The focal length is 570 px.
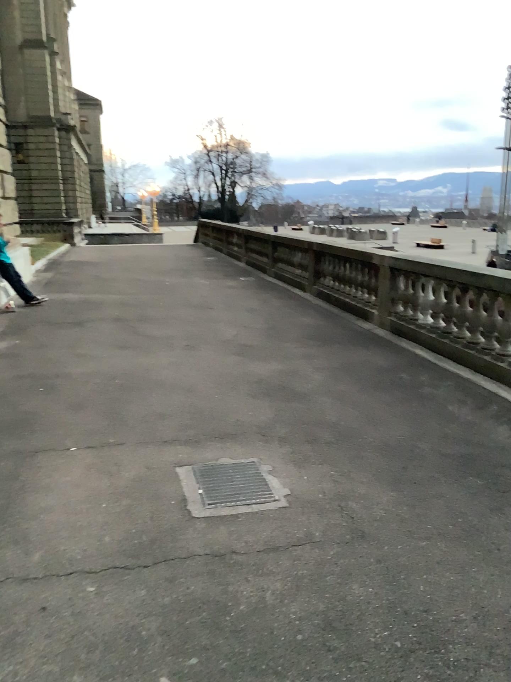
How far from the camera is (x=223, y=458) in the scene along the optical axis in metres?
3.85

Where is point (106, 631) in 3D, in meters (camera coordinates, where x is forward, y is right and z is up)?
(2.29, -0.60, -1.20)

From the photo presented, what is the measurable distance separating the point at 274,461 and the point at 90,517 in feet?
4.19

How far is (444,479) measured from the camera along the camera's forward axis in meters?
3.64

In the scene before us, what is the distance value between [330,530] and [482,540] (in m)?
0.80

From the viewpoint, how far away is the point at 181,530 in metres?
3.00

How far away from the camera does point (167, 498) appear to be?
10.9 feet

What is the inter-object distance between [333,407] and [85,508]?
7.65 feet

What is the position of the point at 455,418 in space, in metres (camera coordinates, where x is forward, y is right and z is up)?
(4.68, 1.66, -0.70)

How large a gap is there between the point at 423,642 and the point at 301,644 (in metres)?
0.50

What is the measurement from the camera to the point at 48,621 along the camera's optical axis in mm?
2334

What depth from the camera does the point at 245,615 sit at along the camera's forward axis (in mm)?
2393

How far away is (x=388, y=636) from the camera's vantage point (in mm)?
2311

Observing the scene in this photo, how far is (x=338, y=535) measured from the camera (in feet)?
9.80

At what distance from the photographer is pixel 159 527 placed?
3014mm

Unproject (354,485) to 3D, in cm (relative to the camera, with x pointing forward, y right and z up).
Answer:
(354, 62, -94)
